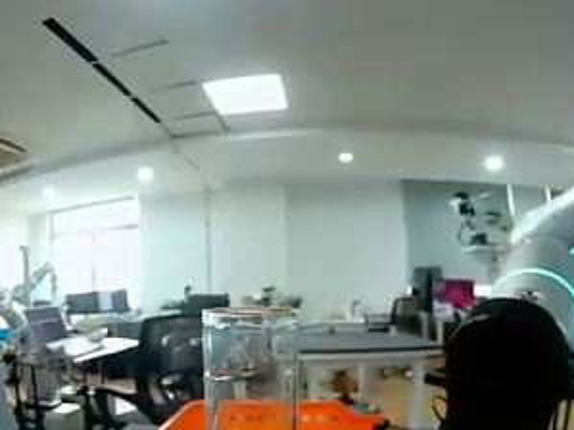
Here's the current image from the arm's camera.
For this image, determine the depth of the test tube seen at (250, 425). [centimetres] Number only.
7.5
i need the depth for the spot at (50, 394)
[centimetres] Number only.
232.9
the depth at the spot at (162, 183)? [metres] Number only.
5.159
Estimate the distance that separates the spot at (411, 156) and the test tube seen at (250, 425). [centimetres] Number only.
483.7
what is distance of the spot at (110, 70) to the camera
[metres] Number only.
2.636
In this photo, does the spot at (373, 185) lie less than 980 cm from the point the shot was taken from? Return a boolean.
true
